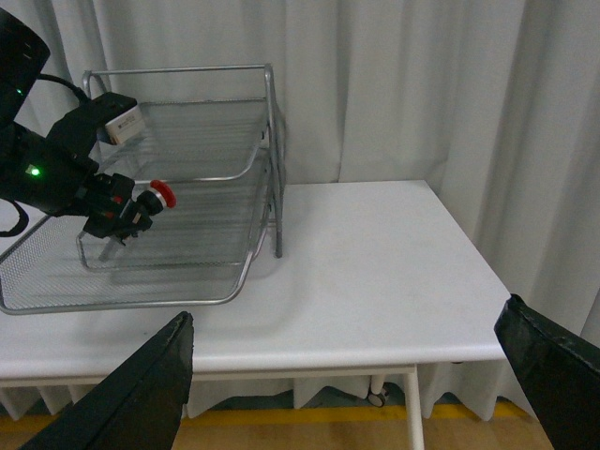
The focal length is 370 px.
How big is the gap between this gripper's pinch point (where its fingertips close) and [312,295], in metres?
0.414

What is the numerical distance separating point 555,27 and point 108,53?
0.756 m

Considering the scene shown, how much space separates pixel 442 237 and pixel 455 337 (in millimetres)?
227

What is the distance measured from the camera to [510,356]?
9.5 centimetres

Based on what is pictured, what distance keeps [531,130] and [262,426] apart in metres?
1.065

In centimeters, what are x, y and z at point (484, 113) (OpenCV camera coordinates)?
(32.8, -20.7, 66.3)

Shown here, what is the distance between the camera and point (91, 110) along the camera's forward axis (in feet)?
1.100

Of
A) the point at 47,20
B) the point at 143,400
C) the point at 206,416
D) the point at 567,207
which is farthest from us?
the point at 206,416

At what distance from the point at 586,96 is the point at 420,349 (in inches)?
20.49

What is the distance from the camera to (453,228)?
65.3cm

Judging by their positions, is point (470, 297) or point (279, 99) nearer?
point (470, 297)

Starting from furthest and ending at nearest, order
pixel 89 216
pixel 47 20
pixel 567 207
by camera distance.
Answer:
pixel 567 207 > pixel 47 20 > pixel 89 216

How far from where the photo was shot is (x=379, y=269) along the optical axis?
557 millimetres

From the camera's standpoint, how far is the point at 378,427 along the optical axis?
3.702ft

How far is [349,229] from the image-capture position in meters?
0.655

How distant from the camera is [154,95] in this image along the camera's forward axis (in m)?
0.712

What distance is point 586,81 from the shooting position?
23.67 inches

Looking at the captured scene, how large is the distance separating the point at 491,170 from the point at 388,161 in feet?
0.657

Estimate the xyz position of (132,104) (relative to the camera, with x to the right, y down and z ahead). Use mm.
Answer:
(-156, -116, 345)

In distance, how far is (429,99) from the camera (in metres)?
0.717

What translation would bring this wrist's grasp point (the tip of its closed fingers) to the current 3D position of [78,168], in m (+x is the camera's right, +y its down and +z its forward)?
(-0.199, -0.075, 0.218)

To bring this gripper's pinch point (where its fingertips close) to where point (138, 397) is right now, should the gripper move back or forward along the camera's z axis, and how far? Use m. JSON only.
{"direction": "back", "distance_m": 0.029}

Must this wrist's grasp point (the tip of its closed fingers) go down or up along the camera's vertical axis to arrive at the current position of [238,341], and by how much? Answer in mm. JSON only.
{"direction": "down", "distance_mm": 110}

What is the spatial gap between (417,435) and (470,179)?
47.3 cm

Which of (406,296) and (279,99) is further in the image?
(279,99)

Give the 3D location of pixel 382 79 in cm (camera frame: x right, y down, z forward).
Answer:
(15.2, -27.8, 68.7)

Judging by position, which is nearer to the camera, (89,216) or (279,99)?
(89,216)
